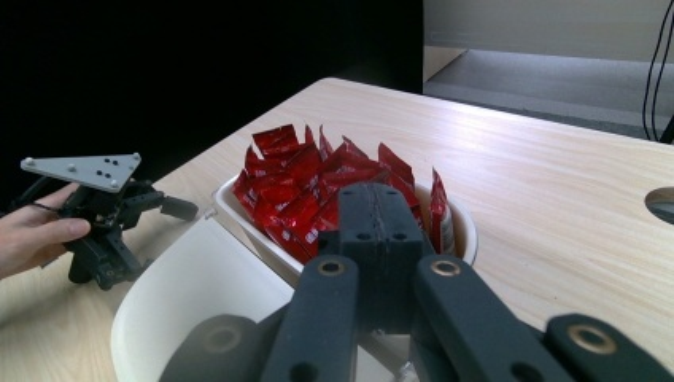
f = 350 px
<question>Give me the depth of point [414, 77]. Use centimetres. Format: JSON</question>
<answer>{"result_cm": 156.8}</answer>
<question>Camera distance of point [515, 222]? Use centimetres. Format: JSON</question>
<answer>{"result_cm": 31.9}</answer>
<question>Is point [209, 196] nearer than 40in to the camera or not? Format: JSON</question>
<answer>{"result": true}</answer>
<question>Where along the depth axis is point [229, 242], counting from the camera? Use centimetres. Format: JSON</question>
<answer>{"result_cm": 20.8}</answer>
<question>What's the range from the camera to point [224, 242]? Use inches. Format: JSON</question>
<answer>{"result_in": 8.2}</answer>
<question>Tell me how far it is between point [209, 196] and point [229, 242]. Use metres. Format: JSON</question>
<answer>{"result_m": 0.287}</answer>
